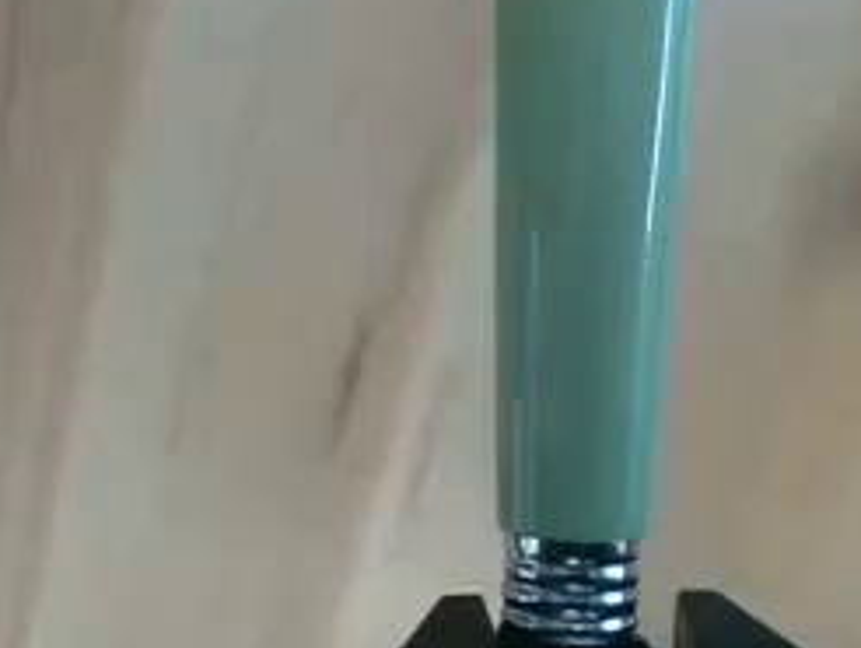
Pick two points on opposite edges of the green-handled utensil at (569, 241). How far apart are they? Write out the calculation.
Real size ≈ 1.3 cm
Endpoints: (494, 240), (669, 244)
Size in pixels = √((669 − 494)² + (244 − 240)²) = 175 px
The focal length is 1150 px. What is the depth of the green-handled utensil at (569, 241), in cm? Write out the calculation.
Depth = focal length × real size / size in pixels = 1150 × 1.3 / 175 = 8.5 cm
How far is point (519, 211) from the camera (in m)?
0.083
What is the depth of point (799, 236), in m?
0.144
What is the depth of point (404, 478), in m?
0.155
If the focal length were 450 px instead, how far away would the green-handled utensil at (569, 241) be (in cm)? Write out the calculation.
Depth = focal length × real size / size in pixels = 450 × 1.3 / 175 = 3.3 cm
